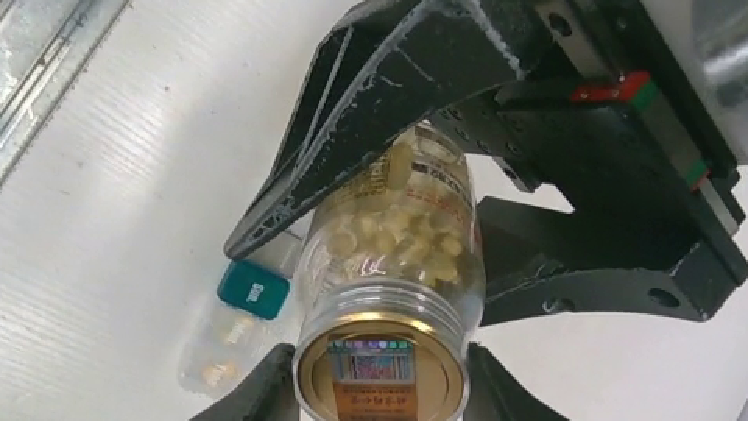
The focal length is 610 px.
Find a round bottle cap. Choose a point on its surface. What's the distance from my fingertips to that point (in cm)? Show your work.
Where the fingertips would meet: pixel (384, 360), depth ~ 14.9 cm
Round bottle cap: pixel (379, 378), depth ~ 13.1 cm
Ahead = object depth - fingertip depth = 13.1 - 14.9 = -1.8 cm
Right of the fingertips ~ -0.1 cm
Down from the fingertips ~ 0.2 cm
Total distance = sqrt(ahead**2 + right**2 + down**2) = sqrt((-1.8)**2 + (-0.1)**2 + 0.2**2) = 1.8 cm
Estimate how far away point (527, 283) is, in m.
0.170
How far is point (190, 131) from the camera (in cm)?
36.4
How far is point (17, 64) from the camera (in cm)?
32.1
